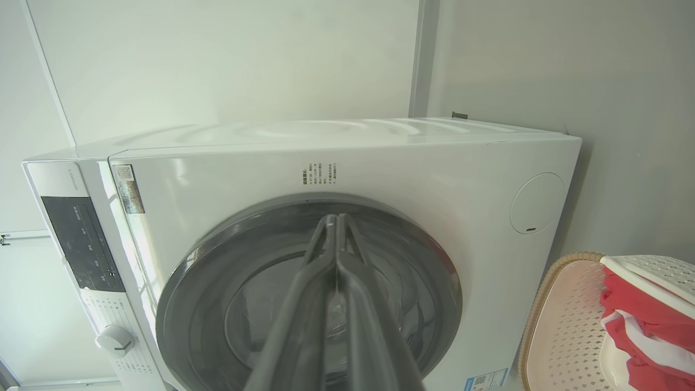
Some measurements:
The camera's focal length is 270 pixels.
the spot at (562, 56) or the spot at (99, 94) nearer to camera
spot at (562, 56)
How much more distant from the viewpoint is the spot at (482, 321) than the basket at (564, 320)? Use m. A rough figure will do. Answer can't see it if you can't see it.
0.13
Out of the spot at (585, 234) and the spot at (333, 32), which is closer in?
spot at (585, 234)
